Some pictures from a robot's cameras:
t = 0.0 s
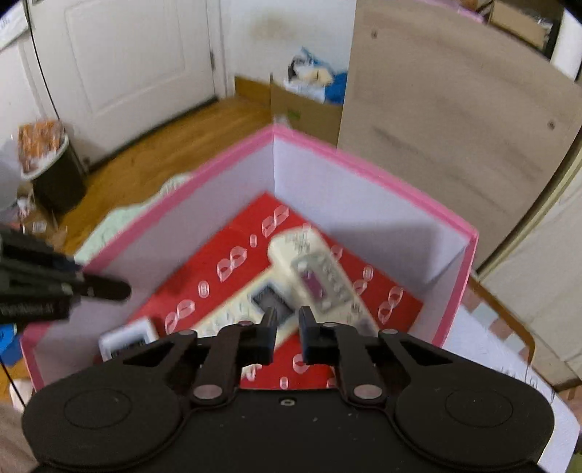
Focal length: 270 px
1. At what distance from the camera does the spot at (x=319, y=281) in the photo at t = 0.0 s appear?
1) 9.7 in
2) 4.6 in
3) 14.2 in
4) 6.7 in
1
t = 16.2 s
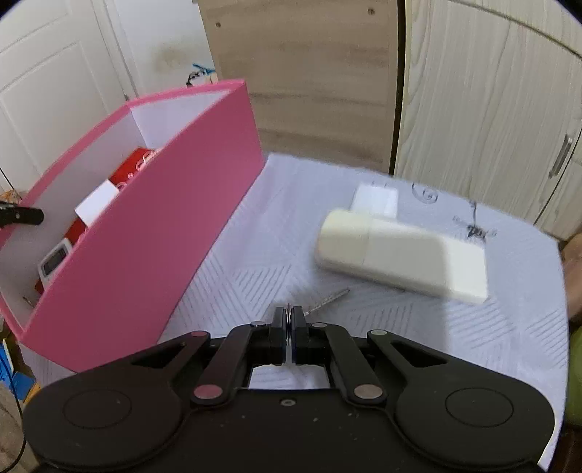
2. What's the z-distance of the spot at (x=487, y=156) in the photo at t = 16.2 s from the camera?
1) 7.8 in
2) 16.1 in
2
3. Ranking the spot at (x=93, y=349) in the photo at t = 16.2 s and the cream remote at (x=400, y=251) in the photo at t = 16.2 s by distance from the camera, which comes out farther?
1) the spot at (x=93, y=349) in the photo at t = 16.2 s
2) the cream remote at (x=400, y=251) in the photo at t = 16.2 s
2
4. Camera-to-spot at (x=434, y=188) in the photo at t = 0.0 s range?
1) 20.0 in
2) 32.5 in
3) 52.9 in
1
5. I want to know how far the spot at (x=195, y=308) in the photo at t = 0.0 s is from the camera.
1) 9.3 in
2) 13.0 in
1
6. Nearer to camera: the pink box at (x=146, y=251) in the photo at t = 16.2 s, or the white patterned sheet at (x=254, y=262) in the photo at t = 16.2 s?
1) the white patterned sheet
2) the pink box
2
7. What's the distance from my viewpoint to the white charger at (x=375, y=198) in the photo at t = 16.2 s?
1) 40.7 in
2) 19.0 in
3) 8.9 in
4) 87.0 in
3
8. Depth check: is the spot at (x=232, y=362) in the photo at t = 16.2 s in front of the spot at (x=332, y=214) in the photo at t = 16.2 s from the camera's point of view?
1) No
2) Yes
2
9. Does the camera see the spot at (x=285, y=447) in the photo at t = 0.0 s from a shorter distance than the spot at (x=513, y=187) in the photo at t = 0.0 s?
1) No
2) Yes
2
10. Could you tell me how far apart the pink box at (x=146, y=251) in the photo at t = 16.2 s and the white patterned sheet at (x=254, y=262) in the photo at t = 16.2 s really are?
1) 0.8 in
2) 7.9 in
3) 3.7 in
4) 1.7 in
3
